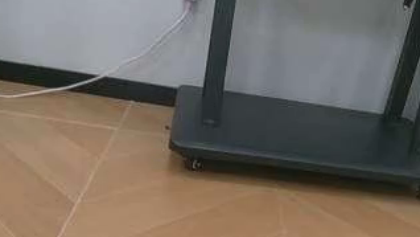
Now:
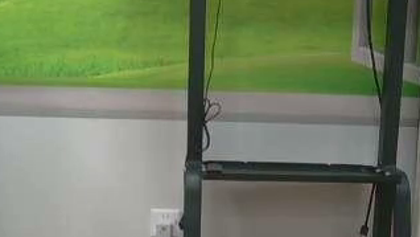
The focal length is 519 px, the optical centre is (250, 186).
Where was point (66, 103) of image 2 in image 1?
out of view
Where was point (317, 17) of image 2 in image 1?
out of view
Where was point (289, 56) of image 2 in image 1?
out of view
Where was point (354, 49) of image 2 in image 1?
out of view
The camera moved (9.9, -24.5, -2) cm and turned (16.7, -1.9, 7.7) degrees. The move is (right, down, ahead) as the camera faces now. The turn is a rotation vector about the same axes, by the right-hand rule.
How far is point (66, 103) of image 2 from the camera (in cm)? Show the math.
Same point in image 1: out of view, so can't triangulate
Depth ≈ 144.5 cm
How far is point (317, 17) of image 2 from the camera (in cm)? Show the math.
Same point in image 1: out of view, so can't triangulate
Depth ≈ 143.4 cm
